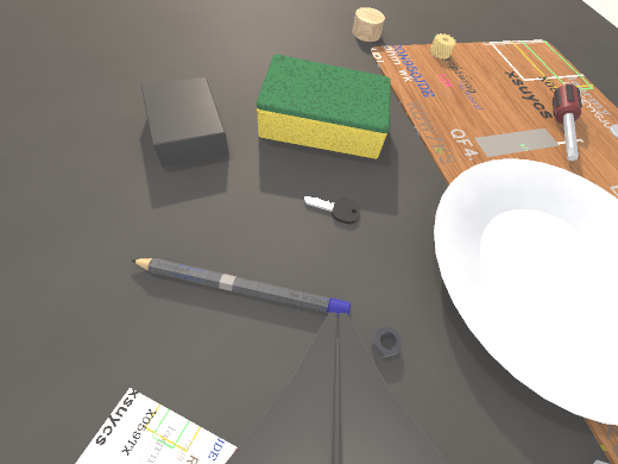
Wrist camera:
- Teleop check — nudging the hand 100 millimetres forward, would it still be short of the sponge seen at (323, 106)? Reply YES or NO.
= YES
- What's the sideways correction so the jaws line up with the cylinder, in mm? Number only. Positive means right.
= 33
- Where does pixel (118, 99) lie vertically with respect to the gripper's line of approach, according to the wrist camera, in mm? Number only. Use signs: + is down.
= -103
- From the wrist camera's point of view, how high or low is the sponge seen at (323, 106) relative to the gripper's aim, in mm? Number only. Positive means down.
= -95
- Identify whether the pencil is left or right of the gripper in the image.
= left
- Tell me the up/down offset of the key relative to the end effector's line of sight in the wrist image. Measure in mm. Number only. Count down as positive.
= -17
- how far is the gear away from the gripper tips
Measure in mm. Number only.
= 368
